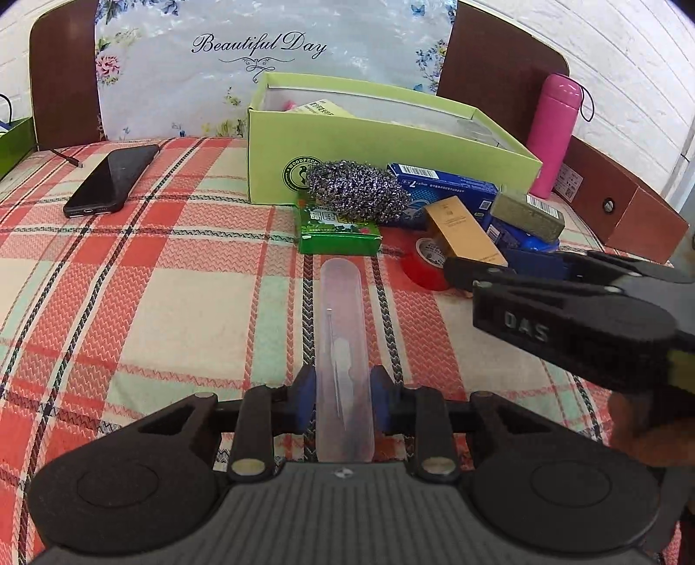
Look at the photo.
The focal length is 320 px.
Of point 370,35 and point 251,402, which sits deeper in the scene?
Point 370,35.
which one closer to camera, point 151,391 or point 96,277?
Point 151,391.
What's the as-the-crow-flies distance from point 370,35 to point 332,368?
39.0 cm.
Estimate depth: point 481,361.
19.7 cm.
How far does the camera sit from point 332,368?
15.0 cm.
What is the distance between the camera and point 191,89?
33.3 cm.
